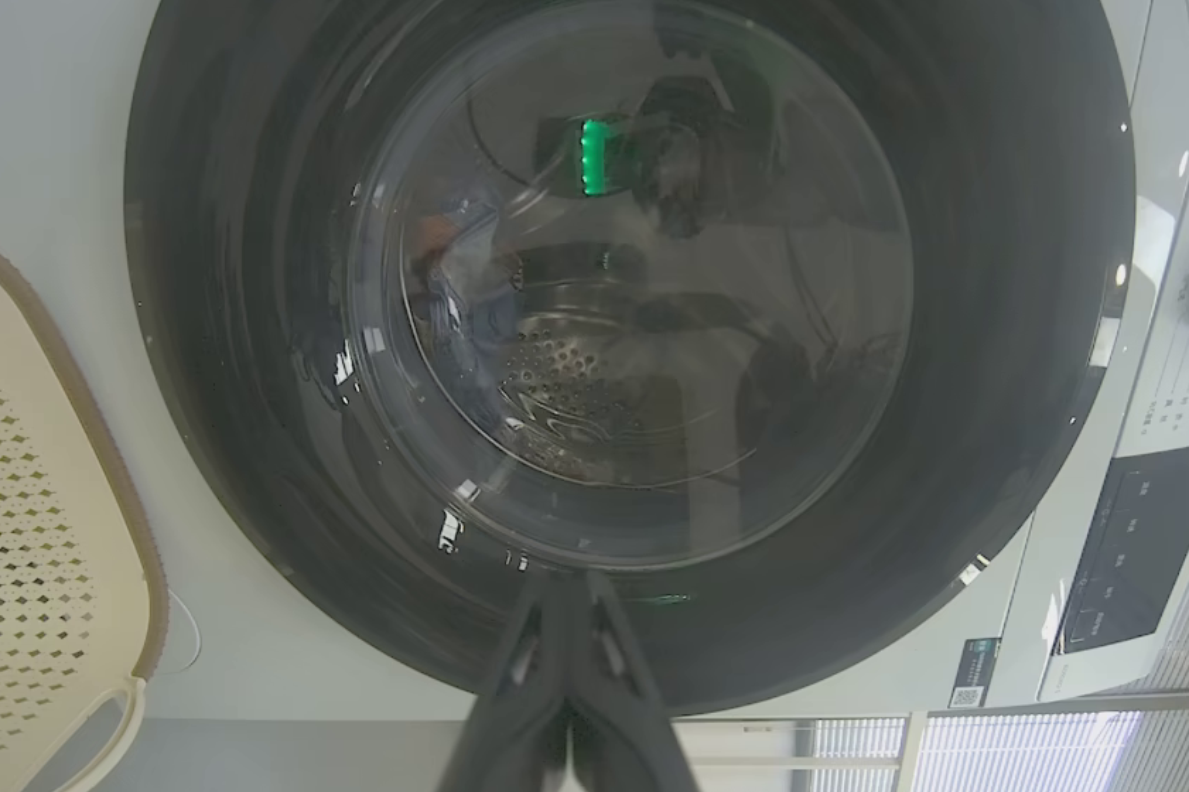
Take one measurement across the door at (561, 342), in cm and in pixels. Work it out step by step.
Real size: about 45.0 cm
Edges: (149, 342), (1092, 342)
Size in pixels = 1092 - 149 = 943 px
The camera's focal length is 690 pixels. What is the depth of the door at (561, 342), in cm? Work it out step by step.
Depth = focal length * real size / size in pixels = 690 * 45.0 / 943 = 32.9 cm
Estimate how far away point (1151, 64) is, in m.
0.28
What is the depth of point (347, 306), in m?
0.36
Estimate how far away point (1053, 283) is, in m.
0.30
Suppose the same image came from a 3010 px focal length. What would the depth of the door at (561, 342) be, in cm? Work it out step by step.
Depth = focal length * real size / size in pixels = 3010 * 45.0 / 943 = 143.6 cm
